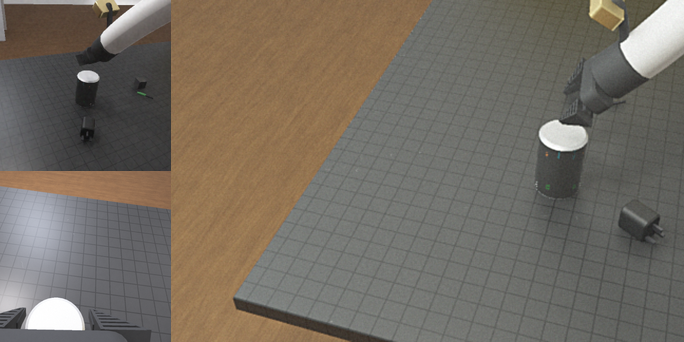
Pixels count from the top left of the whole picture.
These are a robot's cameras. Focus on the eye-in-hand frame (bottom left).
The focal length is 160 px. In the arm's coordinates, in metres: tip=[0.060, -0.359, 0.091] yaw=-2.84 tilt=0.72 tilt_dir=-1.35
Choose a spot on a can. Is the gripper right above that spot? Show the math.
Can: at (55, 316)
Spot straight below the gripper: (56, 320)
Error right in the image ≈ -0.002 m
Error up in the image ≈ 0.005 m
Image right, in the arm's axes = (cos(yaw), sin(yaw)) = (cos(-2.84), sin(-2.84)) = (-0.955, -0.297)
Image up, in the arm's axes = (-sin(yaw), cos(yaw)) = (0.297, -0.955)
Move = error right · image right + error up · image up = -0.002 · (-0.955, -0.297) + 0.005 · (0.297, -0.955) = (0.003, -0.004) m
Target = tip + move = (0.060, -0.359) + (0.003, -0.004) = (0.063, -0.363) m
Distance to move = √(0.003² + (-0.004)²) = 0.005 m
Lined up (within 0.02 m)? 0.005 < 0.02, so yes
